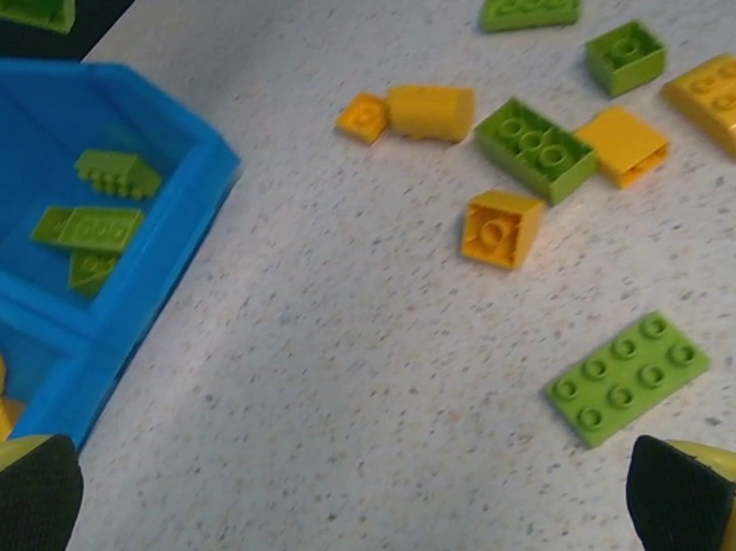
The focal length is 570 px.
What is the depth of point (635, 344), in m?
0.25
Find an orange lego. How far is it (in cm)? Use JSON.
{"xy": [735, 105], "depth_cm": 28.3}
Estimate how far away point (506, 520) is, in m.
0.25
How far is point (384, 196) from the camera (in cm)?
36.6
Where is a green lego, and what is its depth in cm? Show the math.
Pixel: (604, 391)
Opposite edges: (567, 418), (684, 337)
Span in pixels = √((684 − 567)² + (418 − 337)²) = 142 px
Real span ≈ 6.3 cm
Depth = focal length × real span / span in pixels = 570 × 6.3 / 142 = 25.3 cm
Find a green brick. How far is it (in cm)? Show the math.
Pixel: (628, 56)
Opposite edges: (612, 30), (639, 84)
Span in pixels = √((639 − 612)² + (84 − 30)²) = 60 px
Real span ≈ 3.7 cm
Depth = focal length × real span / span in pixels = 570 × 3.7 / 60 = 35.1 cm
